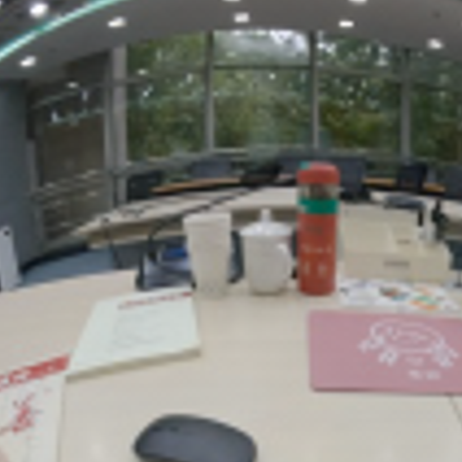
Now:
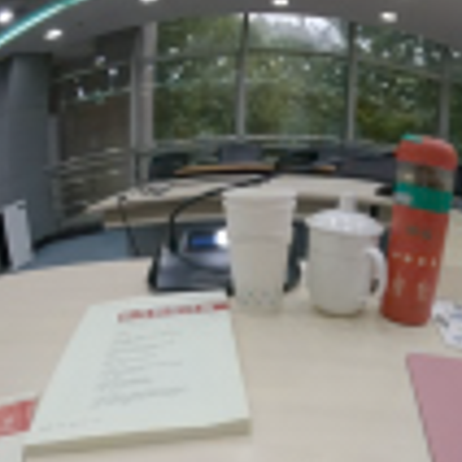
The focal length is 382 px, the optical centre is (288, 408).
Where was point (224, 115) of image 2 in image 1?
[195, 128]
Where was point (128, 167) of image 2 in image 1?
[106, 189]
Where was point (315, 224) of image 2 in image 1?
[246, 233]
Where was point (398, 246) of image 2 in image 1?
[304, 241]
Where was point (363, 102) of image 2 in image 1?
[332, 107]
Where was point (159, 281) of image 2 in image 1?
[144, 282]
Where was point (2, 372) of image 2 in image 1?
[38, 346]
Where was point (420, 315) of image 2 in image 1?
[325, 288]
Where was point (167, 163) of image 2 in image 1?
[143, 182]
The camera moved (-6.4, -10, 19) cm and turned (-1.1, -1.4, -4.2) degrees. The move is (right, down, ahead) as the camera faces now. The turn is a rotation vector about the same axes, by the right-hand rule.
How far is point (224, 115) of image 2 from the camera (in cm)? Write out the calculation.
In image 1: (195, 128)
Lens distortion: too large to triangulate
Depth ≈ 374.6 cm
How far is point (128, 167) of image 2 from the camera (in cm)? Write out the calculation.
In image 1: (106, 189)
Lens distortion: too large to triangulate
Depth ≈ 393.4 cm
